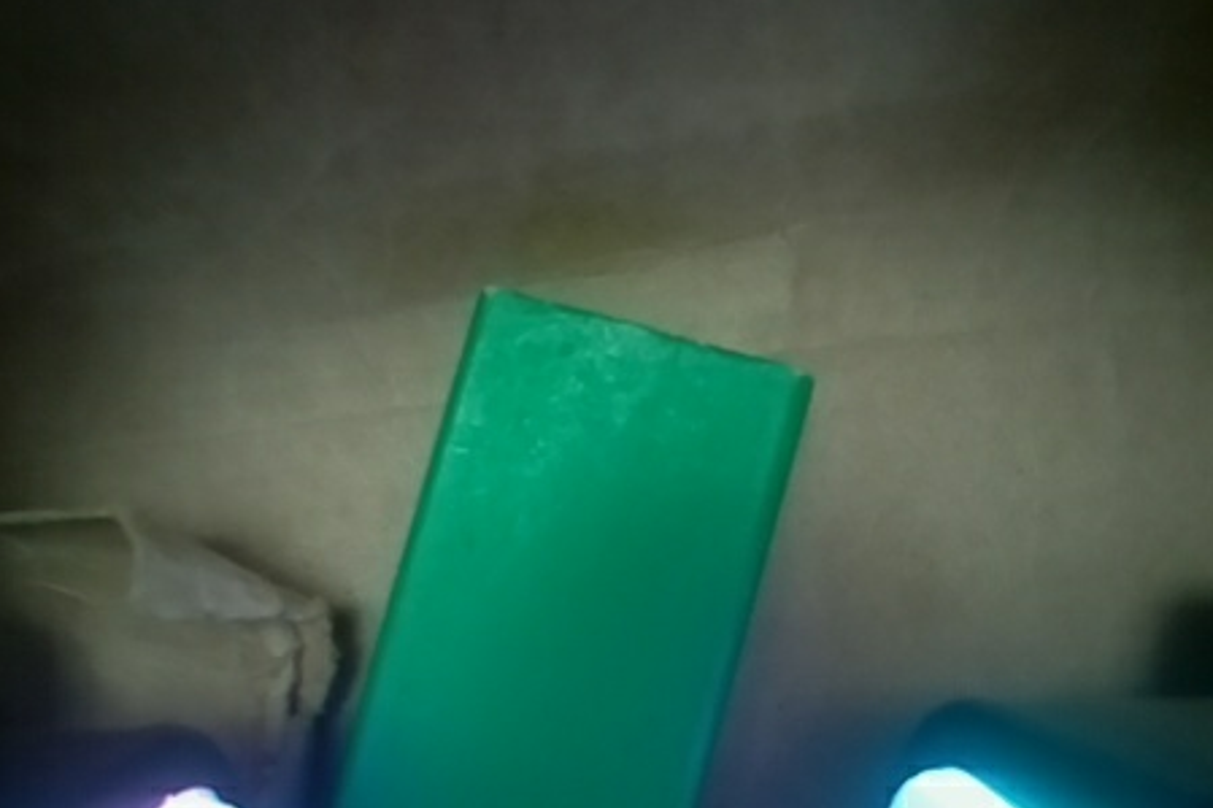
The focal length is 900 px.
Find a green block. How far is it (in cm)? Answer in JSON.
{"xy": [560, 679], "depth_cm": 7.0}
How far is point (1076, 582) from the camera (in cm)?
8.4
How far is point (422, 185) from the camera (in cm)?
7.7
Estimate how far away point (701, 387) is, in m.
0.070
